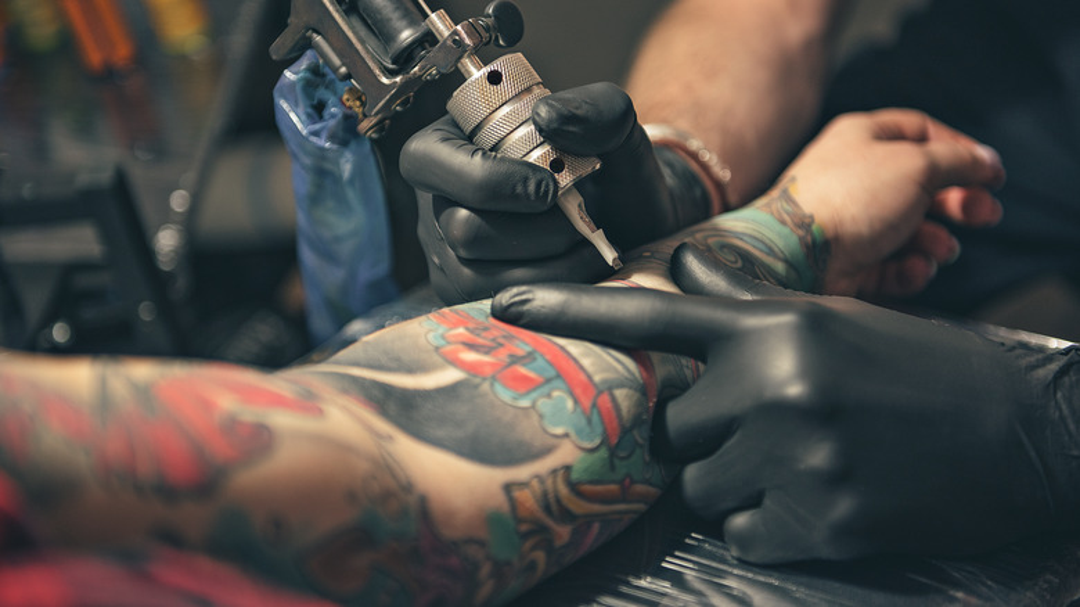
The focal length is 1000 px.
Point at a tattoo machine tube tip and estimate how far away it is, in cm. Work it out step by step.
Location: (587, 226)
Opposite edges: (562, 190), (619, 268)
Apparent size = sqrt((619 - 562)^2 + (268 - 190)^2) = 97 px
Real size: about 3.3 cm
Distance = focal length * real size / apparent size = 1000 * 3.3 / 97 = 34.0 cm
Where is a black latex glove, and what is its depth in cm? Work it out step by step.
Location: (519, 197)
Opposite edges: (417, 227), (686, 166)
Apparent size = sqrt((686 - 417)^2 + (227 - 166)^2) = 276 px
Real size: about 10.0 cm
Distance = focal length * real size / apparent size = 1000 * 10.0 / 276 = 36.2 cm
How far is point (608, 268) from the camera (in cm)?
38.6
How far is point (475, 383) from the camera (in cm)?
32.1
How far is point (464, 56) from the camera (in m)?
0.331
